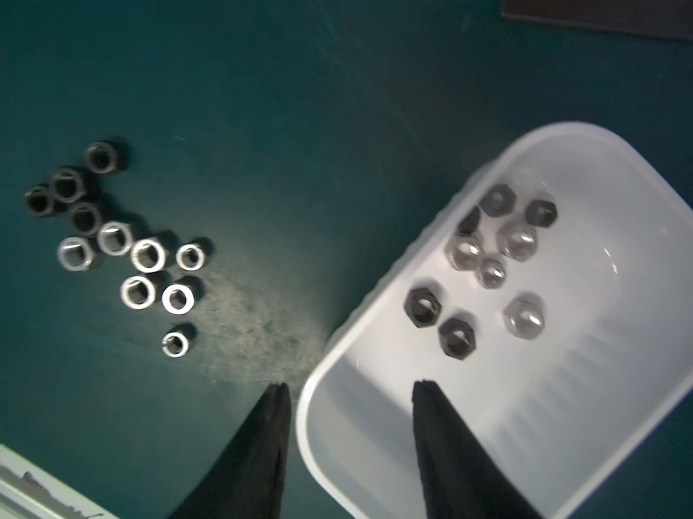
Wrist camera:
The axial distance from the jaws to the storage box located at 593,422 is 7.0 centimeters.
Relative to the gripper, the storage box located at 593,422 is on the right.
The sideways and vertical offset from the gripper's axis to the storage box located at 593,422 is 16.0 centimeters to the right and 10.3 centimeters down.
